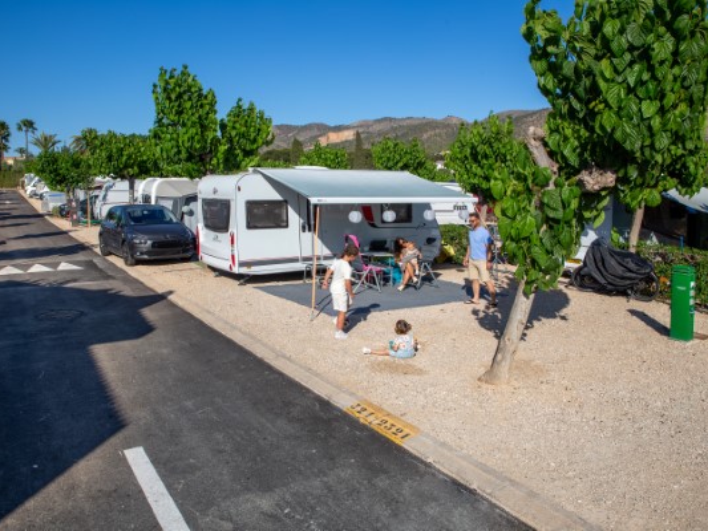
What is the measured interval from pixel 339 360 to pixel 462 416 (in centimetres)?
219

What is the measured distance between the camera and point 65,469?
15.6 feet

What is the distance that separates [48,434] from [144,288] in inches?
299

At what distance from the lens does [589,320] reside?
32.2ft

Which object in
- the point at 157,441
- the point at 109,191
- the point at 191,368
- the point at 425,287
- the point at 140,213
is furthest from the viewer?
the point at 109,191

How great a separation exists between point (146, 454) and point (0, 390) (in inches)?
102

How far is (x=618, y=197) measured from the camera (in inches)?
248

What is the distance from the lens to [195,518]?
13.4 feet

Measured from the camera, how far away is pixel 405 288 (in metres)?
12.6

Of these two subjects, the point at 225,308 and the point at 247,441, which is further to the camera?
the point at 225,308

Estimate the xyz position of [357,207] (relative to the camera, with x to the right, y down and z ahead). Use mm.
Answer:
(93, -1358, 14082)

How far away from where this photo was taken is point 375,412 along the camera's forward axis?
595 centimetres

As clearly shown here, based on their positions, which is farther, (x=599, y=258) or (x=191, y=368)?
(x=599, y=258)

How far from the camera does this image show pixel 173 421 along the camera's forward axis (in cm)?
571

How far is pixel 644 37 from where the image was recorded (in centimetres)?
542

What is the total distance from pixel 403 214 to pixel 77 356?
341 inches

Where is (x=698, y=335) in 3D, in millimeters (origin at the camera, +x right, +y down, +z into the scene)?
(4978, 1009, 8756)

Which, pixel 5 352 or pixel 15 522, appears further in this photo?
pixel 5 352

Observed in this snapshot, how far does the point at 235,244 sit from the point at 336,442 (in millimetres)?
7878

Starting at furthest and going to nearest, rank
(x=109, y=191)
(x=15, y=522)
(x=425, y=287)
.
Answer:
(x=109, y=191) → (x=425, y=287) → (x=15, y=522)

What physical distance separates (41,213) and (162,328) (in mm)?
34204

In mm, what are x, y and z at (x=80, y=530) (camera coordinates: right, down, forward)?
(-1805, 1748, 3924)

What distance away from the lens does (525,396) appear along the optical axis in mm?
6347
